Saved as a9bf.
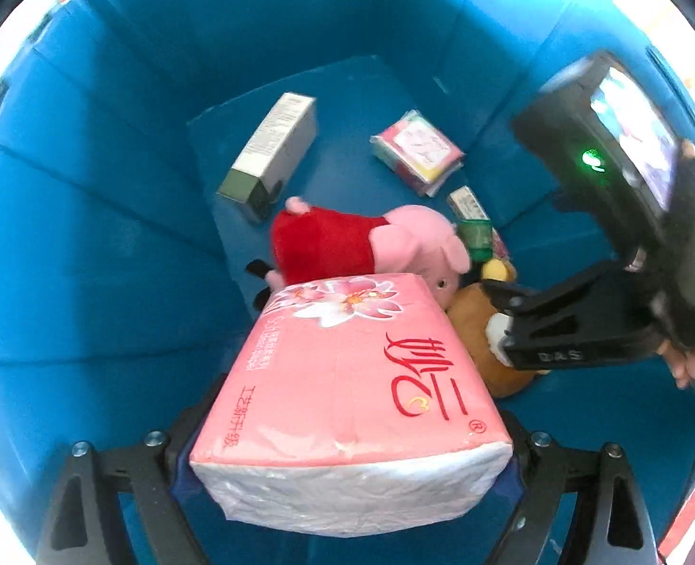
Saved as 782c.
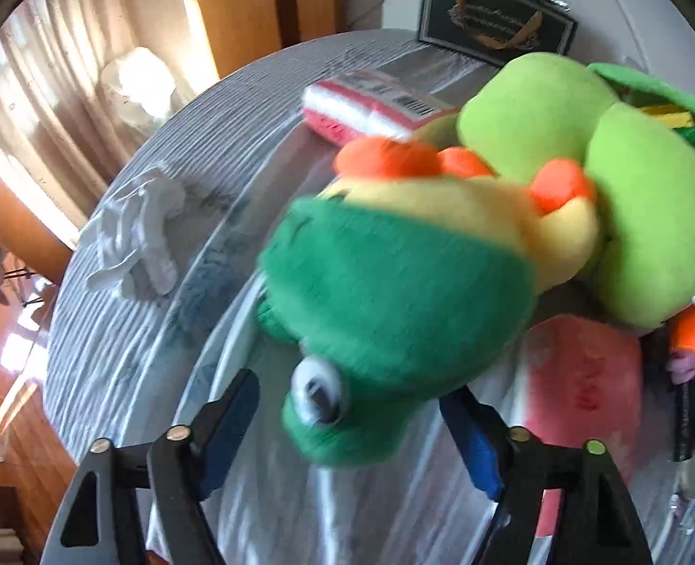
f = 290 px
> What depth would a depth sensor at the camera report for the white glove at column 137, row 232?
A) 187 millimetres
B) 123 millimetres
A
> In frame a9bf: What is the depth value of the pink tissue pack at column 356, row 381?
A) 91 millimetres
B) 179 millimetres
A
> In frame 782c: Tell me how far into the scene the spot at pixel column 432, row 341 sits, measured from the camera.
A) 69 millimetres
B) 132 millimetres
A
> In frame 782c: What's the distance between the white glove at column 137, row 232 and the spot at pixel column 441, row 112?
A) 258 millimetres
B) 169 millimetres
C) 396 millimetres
A
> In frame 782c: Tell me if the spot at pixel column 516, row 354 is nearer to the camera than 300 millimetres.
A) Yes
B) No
A
